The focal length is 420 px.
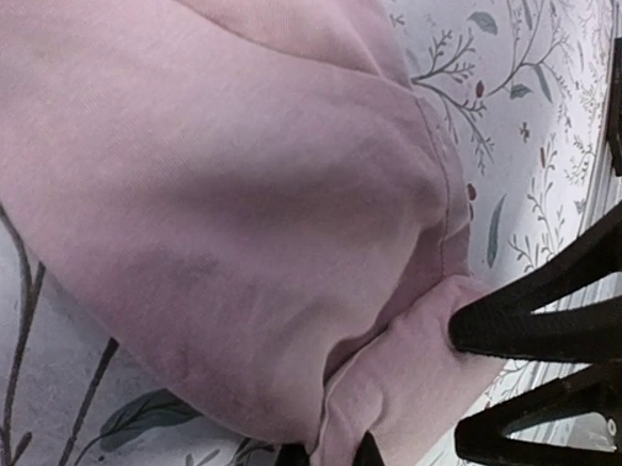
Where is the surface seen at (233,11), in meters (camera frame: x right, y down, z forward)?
(-0.016, -0.045, 0.076)

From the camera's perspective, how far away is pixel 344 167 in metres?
0.091

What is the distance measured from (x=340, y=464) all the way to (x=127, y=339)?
4.9 centimetres

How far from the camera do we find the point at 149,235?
0.068 m

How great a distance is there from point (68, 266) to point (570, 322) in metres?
0.106

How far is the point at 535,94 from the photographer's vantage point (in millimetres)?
187

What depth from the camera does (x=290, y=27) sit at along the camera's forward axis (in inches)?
3.31

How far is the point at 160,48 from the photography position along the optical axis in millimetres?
67

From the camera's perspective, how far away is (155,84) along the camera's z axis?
0.067m

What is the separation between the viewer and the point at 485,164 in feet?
0.498

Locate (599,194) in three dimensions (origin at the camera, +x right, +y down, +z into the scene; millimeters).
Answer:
(224, -31, 273)

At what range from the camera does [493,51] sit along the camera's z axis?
0.519 ft

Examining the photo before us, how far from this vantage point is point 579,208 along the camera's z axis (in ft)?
0.778

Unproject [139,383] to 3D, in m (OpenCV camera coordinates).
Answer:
(-0.034, 0.029, 0.075)

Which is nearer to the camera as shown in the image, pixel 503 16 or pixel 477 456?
pixel 477 456

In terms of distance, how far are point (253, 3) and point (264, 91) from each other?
2.0 centimetres

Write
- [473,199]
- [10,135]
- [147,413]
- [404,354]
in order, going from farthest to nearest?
[473,199] → [404,354] → [147,413] → [10,135]

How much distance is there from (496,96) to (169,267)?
150mm

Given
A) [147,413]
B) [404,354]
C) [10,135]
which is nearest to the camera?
[10,135]

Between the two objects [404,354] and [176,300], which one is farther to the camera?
[404,354]

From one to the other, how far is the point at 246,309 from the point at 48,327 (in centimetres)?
3.8

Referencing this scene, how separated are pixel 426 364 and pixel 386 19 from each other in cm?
9.8

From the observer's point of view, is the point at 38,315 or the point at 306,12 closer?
the point at 38,315
